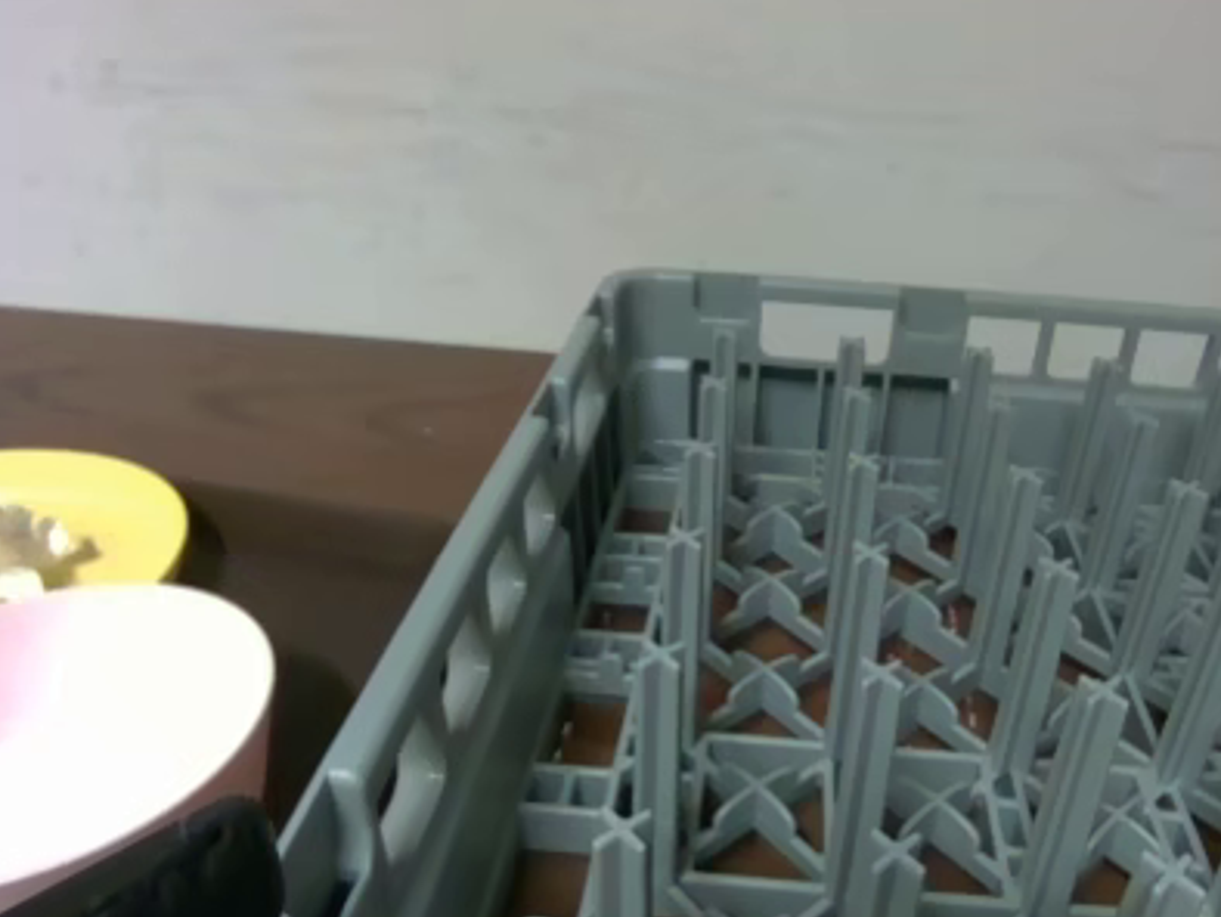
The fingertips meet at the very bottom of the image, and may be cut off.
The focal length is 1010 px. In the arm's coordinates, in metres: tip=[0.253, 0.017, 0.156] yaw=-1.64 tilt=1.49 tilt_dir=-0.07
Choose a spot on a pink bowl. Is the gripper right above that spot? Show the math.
Pink bowl: at (23, 748)
Where the gripper would land: below the image
Offset right in the image ≈ -0.216 m
Offset up in the image ≈ 0.158 m
Image right, in the arm's axes = (cos(yaw), sin(yaw)) = (cos(-1.64), sin(-1.64)) = (-0.069, -0.998)
Image up, in the arm's axes = (-sin(yaw), cos(yaw)) = (0.998, -0.069)
Move = offset right · image right + offset up · image up = -0.216 · (-0.069, -0.998) + 0.158 · (0.998, -0.069) = (0.173, 0.205) m
New position = tip + move = (0.253, 0.017) + (0.173, 0.205) = (0.426, 0.222) m
Distance to move = √(0.173² + 0.205²) = 0.268 m
Lined up (within 0.02 m)? 0.268 ≥ 0.02, so no
